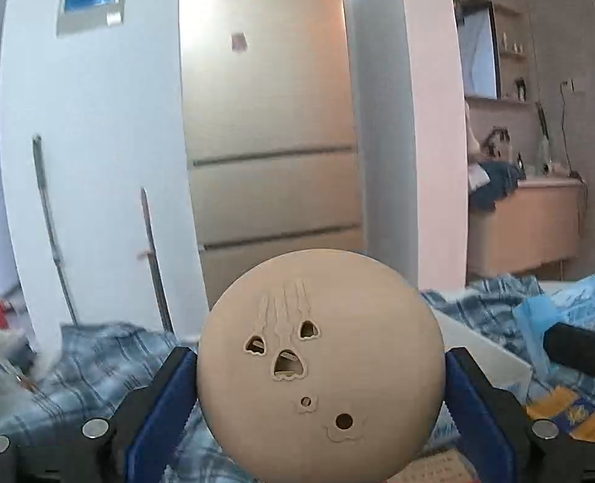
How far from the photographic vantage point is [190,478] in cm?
24.3

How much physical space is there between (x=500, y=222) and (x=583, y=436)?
1.38 meters

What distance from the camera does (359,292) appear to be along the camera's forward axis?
0.12 m

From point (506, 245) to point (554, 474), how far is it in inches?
64.36

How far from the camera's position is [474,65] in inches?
71.71

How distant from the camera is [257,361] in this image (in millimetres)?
106

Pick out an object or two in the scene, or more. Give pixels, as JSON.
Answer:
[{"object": "plaid cloth", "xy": [14, 426]}]

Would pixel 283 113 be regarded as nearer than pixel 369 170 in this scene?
Yes

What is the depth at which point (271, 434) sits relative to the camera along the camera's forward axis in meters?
0.10

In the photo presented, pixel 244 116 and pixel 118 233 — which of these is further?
pixel 118 233

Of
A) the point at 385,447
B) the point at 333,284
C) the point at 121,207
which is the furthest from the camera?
the point at 121,207

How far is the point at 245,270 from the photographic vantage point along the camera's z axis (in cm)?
114.1

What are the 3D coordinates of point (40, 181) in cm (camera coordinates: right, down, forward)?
(-113.0, -26.7, 136.0)

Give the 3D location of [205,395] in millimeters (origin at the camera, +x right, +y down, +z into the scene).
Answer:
(-29, 47, 107)

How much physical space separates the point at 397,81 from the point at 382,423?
56.62 inches

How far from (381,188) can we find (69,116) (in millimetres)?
1409

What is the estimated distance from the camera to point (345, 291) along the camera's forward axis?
11.7 centimetres

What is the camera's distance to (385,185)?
155.2 centimetres
